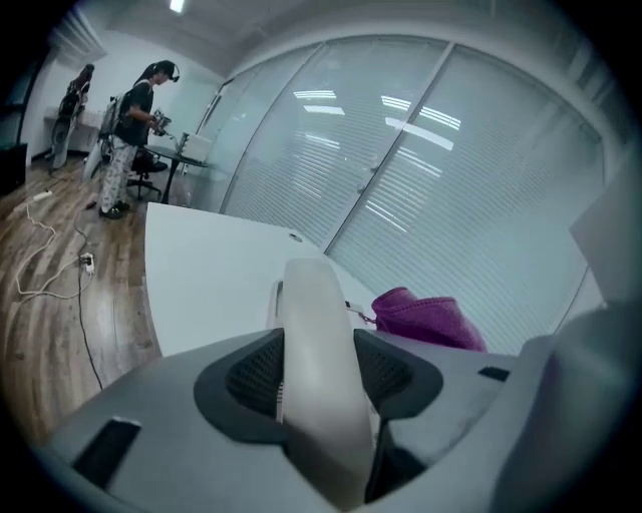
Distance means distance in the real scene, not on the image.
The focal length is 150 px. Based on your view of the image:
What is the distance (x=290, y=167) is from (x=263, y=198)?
0.897 ft

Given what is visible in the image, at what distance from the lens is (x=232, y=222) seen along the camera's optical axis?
0.434 metres

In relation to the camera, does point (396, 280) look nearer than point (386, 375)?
No

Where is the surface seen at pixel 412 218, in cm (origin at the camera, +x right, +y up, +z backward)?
(35.6, 13.9, -52.8)

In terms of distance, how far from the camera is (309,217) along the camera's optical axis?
74.8cm

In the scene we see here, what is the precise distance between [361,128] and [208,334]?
90.7 cm

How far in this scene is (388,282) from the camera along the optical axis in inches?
22.67

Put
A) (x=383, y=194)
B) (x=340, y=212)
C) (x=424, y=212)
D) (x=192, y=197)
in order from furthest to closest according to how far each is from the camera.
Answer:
(x=192, y=197) → (x=340, y=212) → (x=383, y=194) → (x=424, y=212)

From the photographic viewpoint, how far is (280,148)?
86.6 centimetres

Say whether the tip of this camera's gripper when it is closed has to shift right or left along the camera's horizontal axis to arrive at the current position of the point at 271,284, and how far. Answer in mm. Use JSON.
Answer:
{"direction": "left", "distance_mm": 108}

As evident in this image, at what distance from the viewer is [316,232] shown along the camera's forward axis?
72.7 centimetres

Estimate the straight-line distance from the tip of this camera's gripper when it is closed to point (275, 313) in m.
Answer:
0.078

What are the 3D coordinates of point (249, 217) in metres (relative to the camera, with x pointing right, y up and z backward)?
(-0.510, 0.264, -1.011)

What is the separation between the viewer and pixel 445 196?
1.508 ft

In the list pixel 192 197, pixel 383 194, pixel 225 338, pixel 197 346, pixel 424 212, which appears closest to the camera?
pixel 197 346

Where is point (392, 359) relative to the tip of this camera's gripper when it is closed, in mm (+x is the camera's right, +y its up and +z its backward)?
(27, 3, 49)

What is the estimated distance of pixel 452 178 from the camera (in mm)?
439

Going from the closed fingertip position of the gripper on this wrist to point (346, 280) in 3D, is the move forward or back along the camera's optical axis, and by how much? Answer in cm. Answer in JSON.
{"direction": "forward", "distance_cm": 44.9}

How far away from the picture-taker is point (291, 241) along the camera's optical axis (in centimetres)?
58.1

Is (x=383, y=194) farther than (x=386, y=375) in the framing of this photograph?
Yes

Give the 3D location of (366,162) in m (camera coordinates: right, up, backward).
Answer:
(0.203, 0.409, -0.598)

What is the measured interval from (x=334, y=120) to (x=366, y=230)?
649 millimetres

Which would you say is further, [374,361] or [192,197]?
[192,197]

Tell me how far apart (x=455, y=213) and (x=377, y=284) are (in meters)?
0.412

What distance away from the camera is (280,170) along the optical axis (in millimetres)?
858

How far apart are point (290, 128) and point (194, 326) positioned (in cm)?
115.4

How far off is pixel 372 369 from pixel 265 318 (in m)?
0.184
